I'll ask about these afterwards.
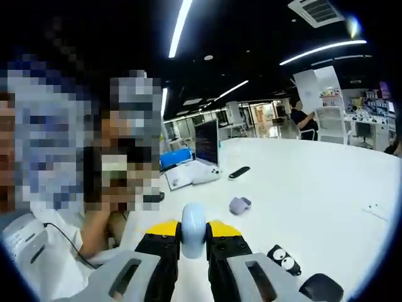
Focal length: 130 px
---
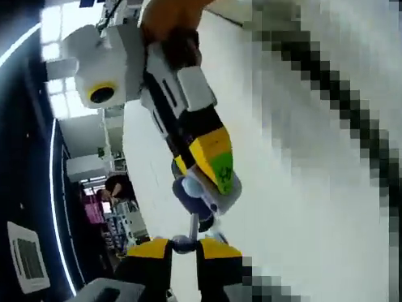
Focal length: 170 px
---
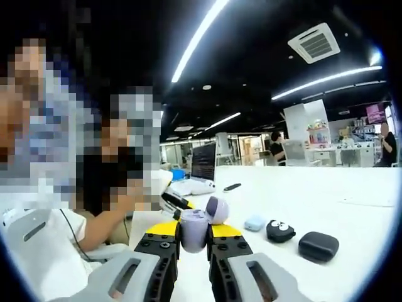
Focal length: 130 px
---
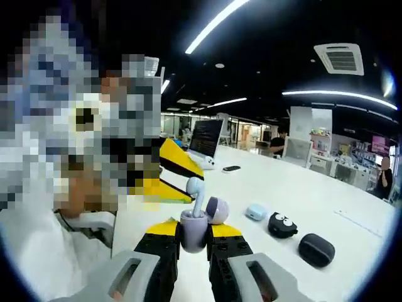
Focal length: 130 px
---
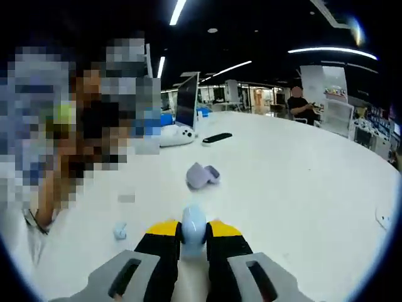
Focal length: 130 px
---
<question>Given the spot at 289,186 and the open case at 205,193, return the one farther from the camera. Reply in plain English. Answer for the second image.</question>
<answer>Ranking the spot at 289,186 and the open case at 205,193 by depth, the farther comes out as the spot at 289,186.</answer>
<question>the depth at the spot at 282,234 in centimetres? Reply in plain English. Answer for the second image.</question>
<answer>The distance from the camera to the spot at 282,234 is 19.9 centimeters.</answer>
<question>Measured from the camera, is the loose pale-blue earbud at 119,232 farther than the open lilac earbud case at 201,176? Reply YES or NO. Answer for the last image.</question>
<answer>NO</answer>
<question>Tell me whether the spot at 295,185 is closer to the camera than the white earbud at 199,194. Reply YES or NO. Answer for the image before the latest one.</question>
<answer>NO</answer>
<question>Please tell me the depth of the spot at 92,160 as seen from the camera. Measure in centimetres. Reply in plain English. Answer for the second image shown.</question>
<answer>Along the camera's viewing axis, the spot at 92,160 is 530.6 centimeters out.</answer>
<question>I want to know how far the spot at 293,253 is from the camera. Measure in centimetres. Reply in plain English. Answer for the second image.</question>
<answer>Relative to the camera, the spot at 293,253 sits at a depth of 18.1 centimeters.</answer>
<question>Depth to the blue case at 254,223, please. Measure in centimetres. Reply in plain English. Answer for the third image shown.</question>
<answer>The depth of the blue case at 254,223 is 27.6 centimeters.</answer>
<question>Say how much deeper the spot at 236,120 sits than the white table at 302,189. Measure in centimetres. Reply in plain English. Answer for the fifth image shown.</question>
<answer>The depth of the spot at 236,120 exceeds that of the white table at 302,189 by 65.7 centimeters.</answer>
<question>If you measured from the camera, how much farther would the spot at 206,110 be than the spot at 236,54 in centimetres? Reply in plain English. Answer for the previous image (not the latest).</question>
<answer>The camera's distance to the spot at 206,110 is greater than its distance to the spot at 236,54 by 318.3 centimeters.</answer>
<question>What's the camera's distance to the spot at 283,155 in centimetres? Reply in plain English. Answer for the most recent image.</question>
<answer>In camera coordinates, the spot at 283,155 has a depth of 29.1 centimeters.</answer>
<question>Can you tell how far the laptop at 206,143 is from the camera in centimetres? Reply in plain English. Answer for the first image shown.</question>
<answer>The camera is separated from the laptop at 206,143 by 73.0 centimeters.</answer>
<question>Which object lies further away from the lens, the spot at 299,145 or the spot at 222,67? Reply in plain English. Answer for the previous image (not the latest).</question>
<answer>For the spot at 299,145 versus the spot at 222,67, the deeper object is the spot at 222,67.</answer>
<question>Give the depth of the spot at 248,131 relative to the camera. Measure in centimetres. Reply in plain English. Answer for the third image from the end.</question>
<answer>The spot at 248,131 is at a depth of 521.2 centimeters.</answer>
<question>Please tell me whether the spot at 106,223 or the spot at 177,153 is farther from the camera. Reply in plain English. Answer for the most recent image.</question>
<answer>Between the spot at 106,223 and the spot at 177,153, the more distant from the lens is the spot at 177,153.</answer>
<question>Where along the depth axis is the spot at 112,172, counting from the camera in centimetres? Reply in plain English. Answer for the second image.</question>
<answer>The z-distance from the camera to the spot at 112,172 is 266.2 centimeters.</answer>
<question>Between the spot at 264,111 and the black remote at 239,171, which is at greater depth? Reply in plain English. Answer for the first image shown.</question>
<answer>Checking the spot at 264,111 against the black remote at 239,171, the farther from the camera turns out to be the spot at 264,111.</answer>
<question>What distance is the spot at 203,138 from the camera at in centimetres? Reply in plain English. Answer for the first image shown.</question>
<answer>The distance from the camera to the spot at 203,138 is 76.6 centimeters.</answer>
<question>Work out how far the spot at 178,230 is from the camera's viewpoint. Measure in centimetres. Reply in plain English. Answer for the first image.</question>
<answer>The z-distance from the camera to the spot at 178,230 is 9.4 centimeters.</answer>
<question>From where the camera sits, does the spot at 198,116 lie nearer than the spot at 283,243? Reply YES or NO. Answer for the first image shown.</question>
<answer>NO</answer>
